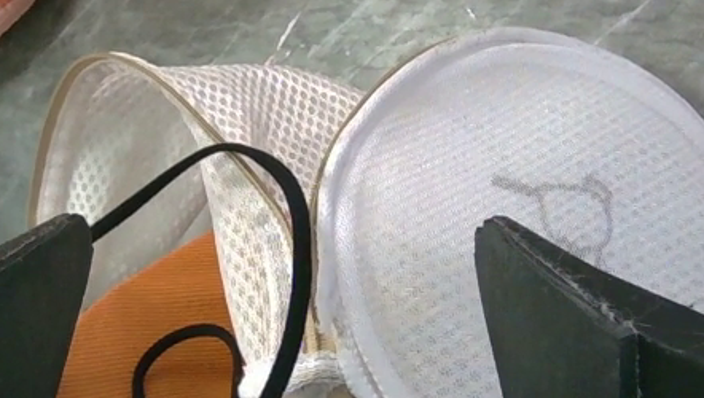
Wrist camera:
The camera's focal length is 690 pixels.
does the unzipped laundry bag at x=561, y=163 sit further than 5 inches away from the lens
Reply YES or NO.
Answer: YES
i need the depth for the surface at x=448, y=29
Reply in plain English.
Answer: The surface at x=448, y=29 is at a depth of 12.8 inches.
which is nearer, the surface at x=239, y=54 or the surface at x=336, y=287
Reply in plain English.
Answer: Of the surface at x=239, y=54 and the surface at x=336, y=287, the shallower in depth is the surface at x=336, y=287.
the depth at the surface at x=427, y=34? Reply in plain English.
Answer: From the lens, the surface at x=427, y=34 is about 13.0 inches away.
what is distance of the surface at x=688, y=261 to the camera
Reply in plain English.
Answer: The range from the camera to the surface at x=688, y=261 is 8.7 inches.
